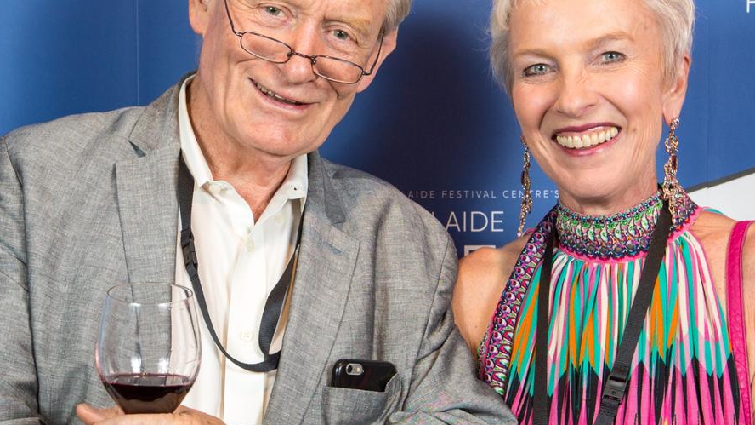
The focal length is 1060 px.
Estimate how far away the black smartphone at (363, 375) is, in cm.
235.2
